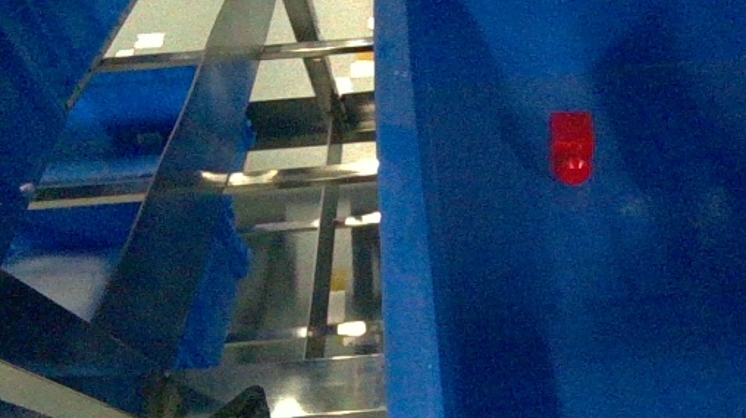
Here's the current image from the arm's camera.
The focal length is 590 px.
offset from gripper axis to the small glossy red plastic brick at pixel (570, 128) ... 7 cm to the right, 6 cm down
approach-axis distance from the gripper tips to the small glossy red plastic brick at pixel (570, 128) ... 38 cm
